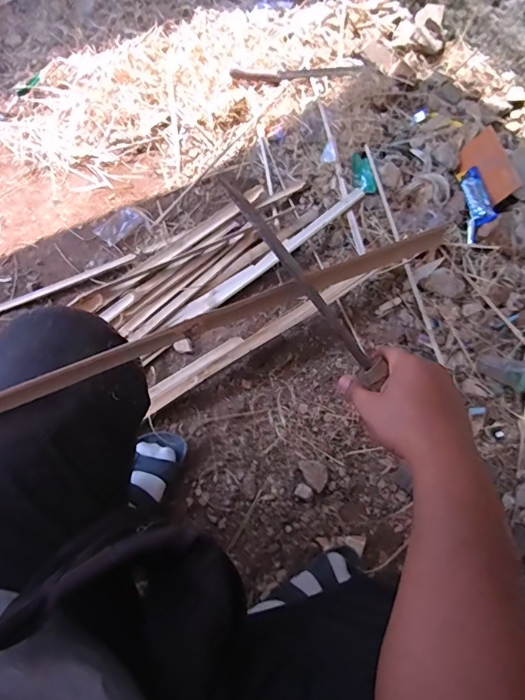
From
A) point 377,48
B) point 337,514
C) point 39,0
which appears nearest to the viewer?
point 337,514

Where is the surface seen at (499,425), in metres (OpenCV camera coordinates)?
(0.470, 0.149, 0.859)

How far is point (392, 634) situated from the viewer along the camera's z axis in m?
0.301

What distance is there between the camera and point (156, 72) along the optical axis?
3.904 feet

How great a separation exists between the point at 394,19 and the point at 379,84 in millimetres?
415

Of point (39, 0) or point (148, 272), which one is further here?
point (39, 0)

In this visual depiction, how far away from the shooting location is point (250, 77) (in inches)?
46.72

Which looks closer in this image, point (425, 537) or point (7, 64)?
point (425, 537)

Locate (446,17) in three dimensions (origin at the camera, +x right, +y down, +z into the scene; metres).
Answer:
(0.562, -1.016, 1.327)

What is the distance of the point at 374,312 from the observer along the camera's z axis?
95.7cm

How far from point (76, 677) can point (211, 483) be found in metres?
0.520

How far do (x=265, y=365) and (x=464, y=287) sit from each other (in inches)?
18.55

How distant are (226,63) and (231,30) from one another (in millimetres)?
151

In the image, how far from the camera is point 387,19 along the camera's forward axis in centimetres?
134.9

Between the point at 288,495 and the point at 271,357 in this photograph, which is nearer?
the point at 288,495

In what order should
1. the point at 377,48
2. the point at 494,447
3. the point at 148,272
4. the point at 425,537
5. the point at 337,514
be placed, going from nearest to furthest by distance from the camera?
the point at 425,537
the point at 337,514
the point at 494,447
the point at 148,272
the point at 377,48

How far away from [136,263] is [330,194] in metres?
0.495

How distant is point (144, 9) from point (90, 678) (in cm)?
167.4

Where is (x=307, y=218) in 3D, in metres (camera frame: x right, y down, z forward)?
(0.109, -0.319, 1.052)

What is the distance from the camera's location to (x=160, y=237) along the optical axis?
999mm

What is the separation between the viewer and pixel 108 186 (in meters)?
1.080

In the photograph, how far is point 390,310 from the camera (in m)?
0.961

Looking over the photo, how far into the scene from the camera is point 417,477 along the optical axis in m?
0.339
